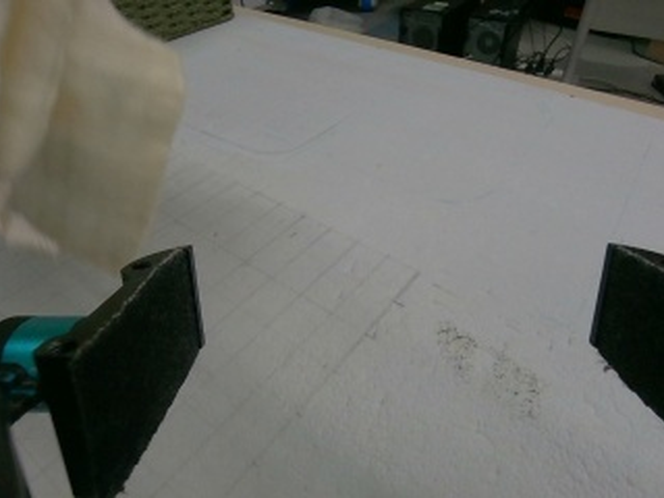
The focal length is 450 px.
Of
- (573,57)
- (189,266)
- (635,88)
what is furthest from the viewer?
(635,88)

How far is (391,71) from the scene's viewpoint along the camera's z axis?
0.426 meters

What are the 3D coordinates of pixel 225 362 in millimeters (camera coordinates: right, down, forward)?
(-46, 49, 197)

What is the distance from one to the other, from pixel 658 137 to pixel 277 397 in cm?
33.2

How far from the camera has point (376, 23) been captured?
8.306 ft

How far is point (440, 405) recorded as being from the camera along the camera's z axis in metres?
0.178

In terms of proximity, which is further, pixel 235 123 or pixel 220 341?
pixel 235 123

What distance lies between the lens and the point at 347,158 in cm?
31.4

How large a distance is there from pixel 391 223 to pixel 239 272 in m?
0.090

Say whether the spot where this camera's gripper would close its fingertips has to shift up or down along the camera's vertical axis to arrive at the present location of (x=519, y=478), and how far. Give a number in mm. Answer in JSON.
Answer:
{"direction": "down", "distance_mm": 75}

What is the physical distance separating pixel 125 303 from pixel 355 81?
377mm

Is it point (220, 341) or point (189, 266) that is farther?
point (220, 341)

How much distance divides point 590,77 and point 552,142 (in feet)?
6.516

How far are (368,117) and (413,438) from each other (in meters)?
0.260

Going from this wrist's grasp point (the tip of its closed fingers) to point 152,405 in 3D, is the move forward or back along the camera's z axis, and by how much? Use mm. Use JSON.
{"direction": "back", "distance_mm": 33}

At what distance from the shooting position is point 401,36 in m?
1.639

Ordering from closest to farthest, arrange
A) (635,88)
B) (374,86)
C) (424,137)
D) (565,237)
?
1. (565,237)
2. (424,137)
3. (374,86)
4. (635,88)

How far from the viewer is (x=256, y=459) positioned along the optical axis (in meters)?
0.166

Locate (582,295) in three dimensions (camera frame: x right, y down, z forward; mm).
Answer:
(123, 23, 217)

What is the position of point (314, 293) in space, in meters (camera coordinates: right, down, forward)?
(-0.008, 0.022, 0.224)

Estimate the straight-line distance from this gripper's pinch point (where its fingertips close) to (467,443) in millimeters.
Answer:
94

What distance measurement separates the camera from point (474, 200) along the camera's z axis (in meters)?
0.275

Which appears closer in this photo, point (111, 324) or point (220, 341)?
point (111, 324)

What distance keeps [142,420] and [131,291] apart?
21 millimetres

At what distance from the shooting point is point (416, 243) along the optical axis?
0.248 metres

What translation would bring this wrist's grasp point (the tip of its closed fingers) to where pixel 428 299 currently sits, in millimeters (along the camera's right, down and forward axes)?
(34, 18, 107)

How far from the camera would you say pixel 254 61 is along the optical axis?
1.483ft
